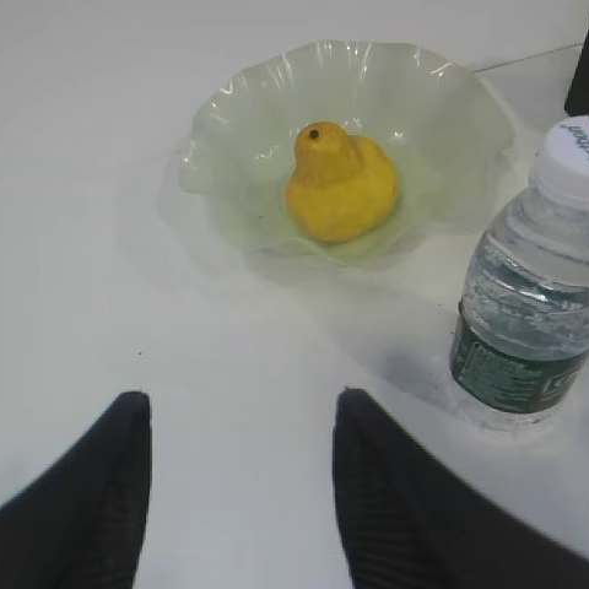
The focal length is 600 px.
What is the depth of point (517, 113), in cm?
47.7
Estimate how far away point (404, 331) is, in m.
0.38
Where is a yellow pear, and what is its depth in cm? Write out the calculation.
Pixel: (342, 183)
Edges: (332, 241), (352, 135)
Size in pixels = sqrt((352 - 332)^2 + (241 - 135)^2) = 108 px
Actual size ≈ 7.0 cm
Depth = focal length * actual size / size in pixels = 600 * 7.0 / 108 = 38.9 cm
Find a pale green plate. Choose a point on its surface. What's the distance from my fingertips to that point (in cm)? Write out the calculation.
Where the fingertips would meet: at (241, 433), depth ≈ 12.0 cm
Pale green plate: at (399, 95), depth ≈ 46.5 cm
Ahead = object depth - fingertip depth = 46.5 - 12.0 = 34.5 cm
Right of the fingertips ≈ 12.7 cm
Down from the fingertips ≈ -17.0 cm
Total distance = sqrt(ahead^2 + right^2 + down^2) = sqrt(34.5^2 + 12.7^2 + (-17.0)^2) = 40.5 cm
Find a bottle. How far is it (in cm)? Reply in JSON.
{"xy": [541, 295], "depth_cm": 24.4}
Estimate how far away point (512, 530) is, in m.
0.07
